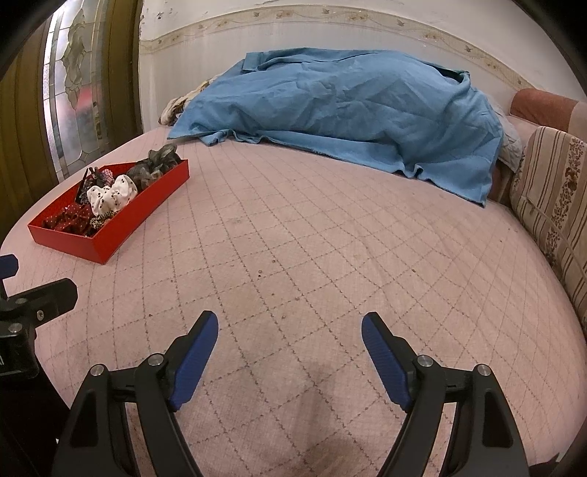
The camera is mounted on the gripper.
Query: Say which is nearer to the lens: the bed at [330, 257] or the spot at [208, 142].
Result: Should be the bed at [330, 257].
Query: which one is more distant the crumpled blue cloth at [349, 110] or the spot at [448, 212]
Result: The crumpled blue cloth at [349, 110], I'd say.
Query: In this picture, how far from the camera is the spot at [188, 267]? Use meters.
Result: The camera is 0.201 m from the spot at [188, 267].
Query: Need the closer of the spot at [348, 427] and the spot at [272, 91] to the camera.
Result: The spot at [348, 427] is in front.
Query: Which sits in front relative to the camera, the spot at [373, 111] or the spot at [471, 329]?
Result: It looks like the spot at [471, 329] is nearer.
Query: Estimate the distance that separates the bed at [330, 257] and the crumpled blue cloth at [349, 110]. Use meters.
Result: About 0.441 m, straight-line.
